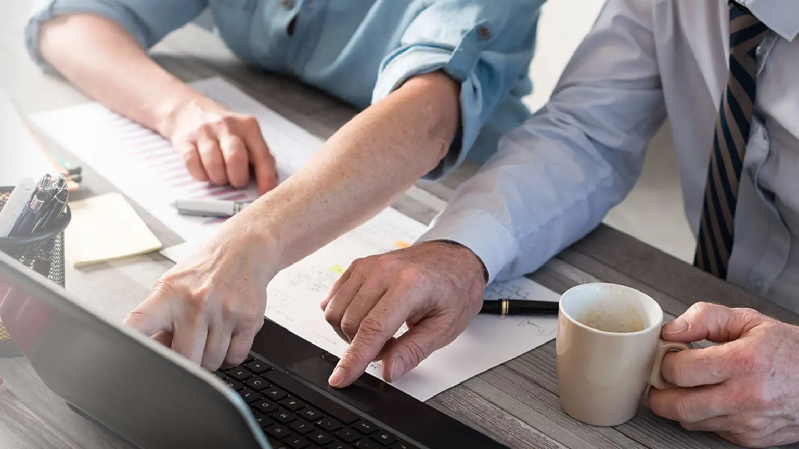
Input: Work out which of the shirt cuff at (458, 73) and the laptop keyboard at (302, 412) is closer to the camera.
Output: the laptop keyboard
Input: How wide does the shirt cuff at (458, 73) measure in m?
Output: 0.14 meters
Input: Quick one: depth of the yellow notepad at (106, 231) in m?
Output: 1.42 meters
